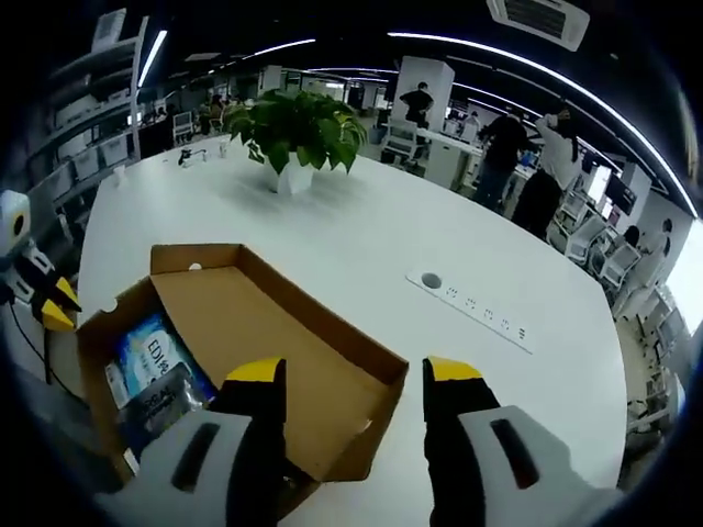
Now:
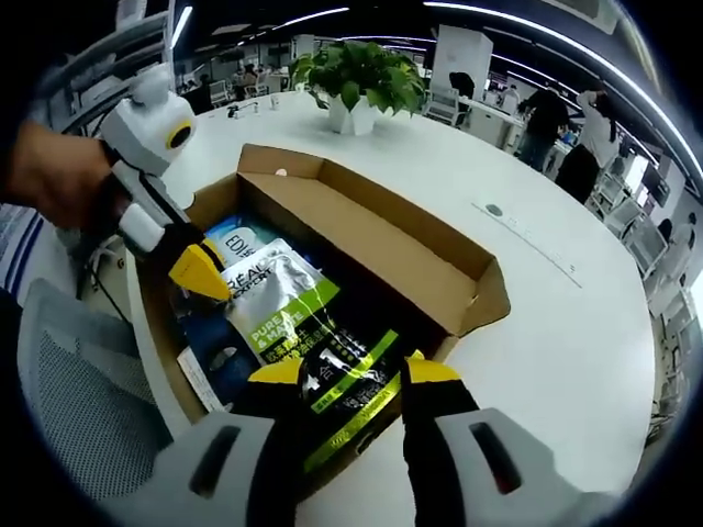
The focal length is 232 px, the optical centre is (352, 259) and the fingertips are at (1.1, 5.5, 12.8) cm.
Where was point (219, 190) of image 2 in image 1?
[135, 294]
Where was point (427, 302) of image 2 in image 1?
[304, 435]
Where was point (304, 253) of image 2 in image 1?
[200, 378]
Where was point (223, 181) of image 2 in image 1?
[138, 285]
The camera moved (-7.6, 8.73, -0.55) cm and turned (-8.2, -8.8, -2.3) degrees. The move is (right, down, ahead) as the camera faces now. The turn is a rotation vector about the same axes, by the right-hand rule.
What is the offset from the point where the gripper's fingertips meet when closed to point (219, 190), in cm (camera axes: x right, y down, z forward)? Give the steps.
Match in image 1: (135, 294)
Lens distortion: too large to triangulate
Depth ~ 24.4 cm
Right of the camera ~ -16.5 cm
Down from the camera ~ -8.6 cm
From the fingertips = (right, down, depth) - fingertips = (-16.5, -8.6, 24.4) - (1.1, 5.5, 12.8) = (-17.6, -14.1, 11.6) cm
Would closing now pinch that exact spot? no
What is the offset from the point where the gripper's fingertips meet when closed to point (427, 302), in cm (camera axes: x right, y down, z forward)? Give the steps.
Match in image 1: (304, 435)
Lens distortion: too large to triangulate
Depth ~ 15.5 cm
Right of the camera ~ 5.3 cm
Down from the camera ~ 3.0 cm
From the fingertips = (right, down, depth) - fingertips = (5.3, 3.0, 15.5) - (1.1, 5.5, 12.8) = (4.2, -2.5, 2.7) cm
Would closing now pinch that exact spot? no
